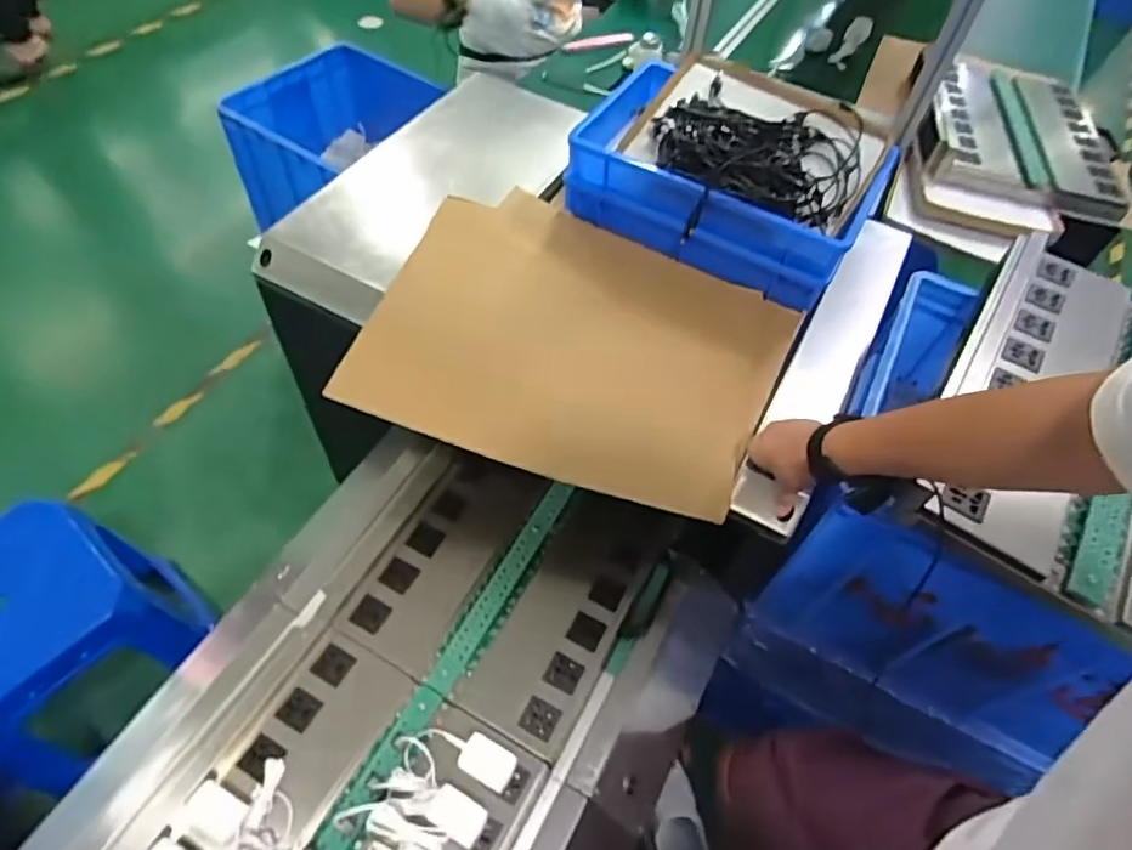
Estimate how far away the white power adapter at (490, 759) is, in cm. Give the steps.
Edges: (462, 745), (512, 778)
True span: about 6.8 cm
Span in the image = sqrt((512 - 462)^2 + (778 - 745)^2) = 60 px
Focal length: about 680 px
Depth = focal length * true span / span in the image = 680 * 6.8 / 60 = 77.1 cm
